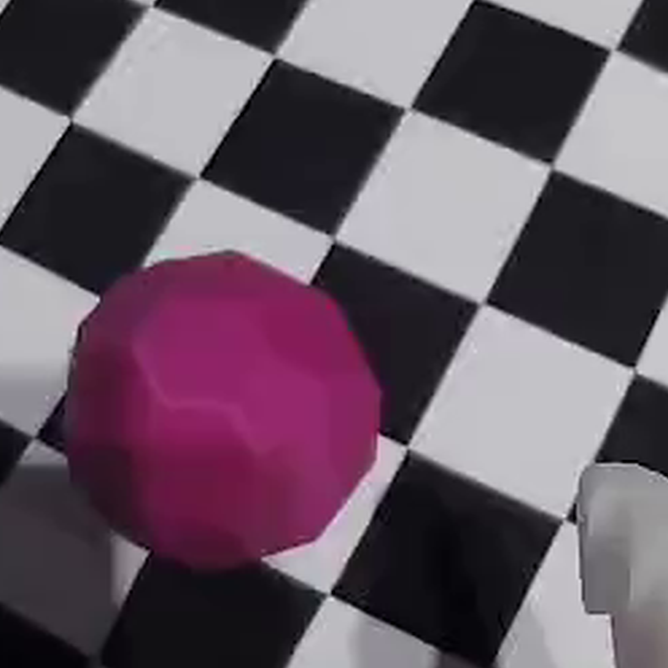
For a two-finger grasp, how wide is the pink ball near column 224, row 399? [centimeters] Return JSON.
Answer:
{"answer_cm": 3.2}
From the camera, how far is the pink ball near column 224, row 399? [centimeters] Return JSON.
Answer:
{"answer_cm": 14.2}
